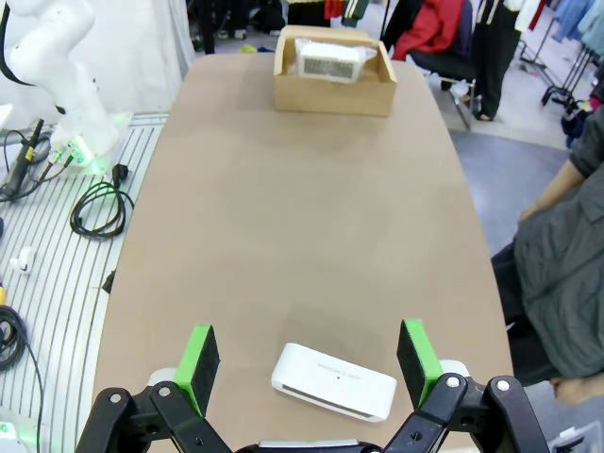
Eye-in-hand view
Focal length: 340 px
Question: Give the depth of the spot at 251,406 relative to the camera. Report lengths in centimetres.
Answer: 38.7

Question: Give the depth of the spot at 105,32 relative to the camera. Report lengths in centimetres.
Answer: 131.6

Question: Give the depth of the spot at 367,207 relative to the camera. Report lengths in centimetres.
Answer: 55.7

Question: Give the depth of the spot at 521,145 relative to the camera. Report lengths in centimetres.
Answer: 209.3

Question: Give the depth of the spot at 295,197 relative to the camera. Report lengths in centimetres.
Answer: 56.3

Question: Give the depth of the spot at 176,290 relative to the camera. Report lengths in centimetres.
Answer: 46.6

